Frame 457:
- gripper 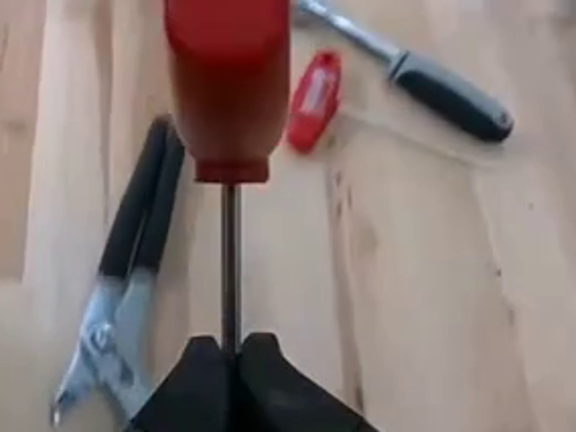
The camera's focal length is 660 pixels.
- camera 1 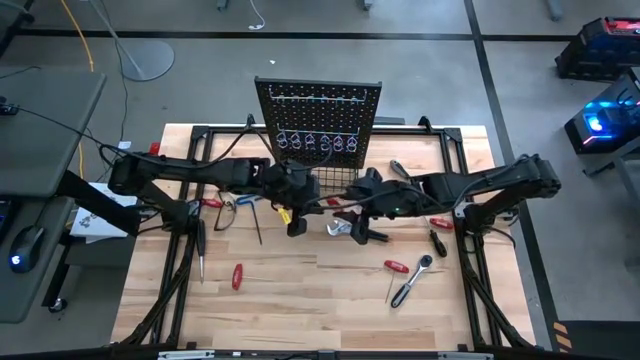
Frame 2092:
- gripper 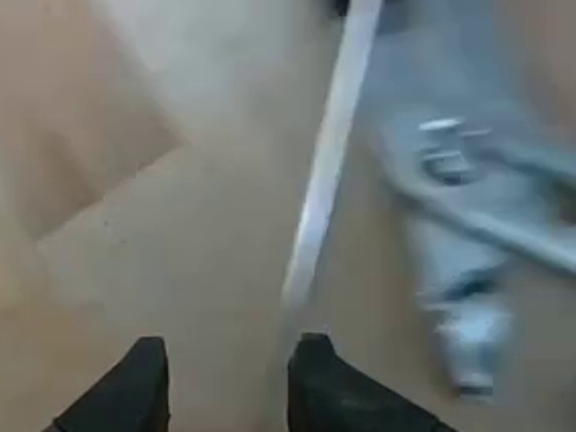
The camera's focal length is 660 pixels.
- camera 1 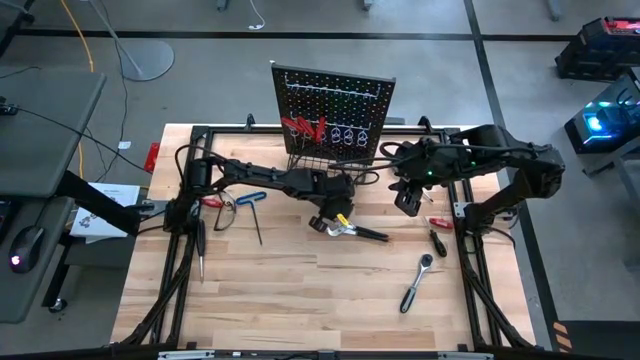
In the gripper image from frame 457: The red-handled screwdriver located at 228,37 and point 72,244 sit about 28.6cm from each other.
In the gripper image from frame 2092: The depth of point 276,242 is 14.4cm.
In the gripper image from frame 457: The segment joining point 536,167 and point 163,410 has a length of 40.9cm.
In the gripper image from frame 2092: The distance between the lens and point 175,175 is 14.9cm.
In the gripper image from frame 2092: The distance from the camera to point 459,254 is 13.2cm.
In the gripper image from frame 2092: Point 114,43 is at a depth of 15.3cm.
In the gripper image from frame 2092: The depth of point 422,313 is 13.9cm.
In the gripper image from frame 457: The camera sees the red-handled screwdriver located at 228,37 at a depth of 7.6cm.
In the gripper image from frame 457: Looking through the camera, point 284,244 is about 37.1cm away.
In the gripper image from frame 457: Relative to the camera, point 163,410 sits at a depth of 7.4cm.
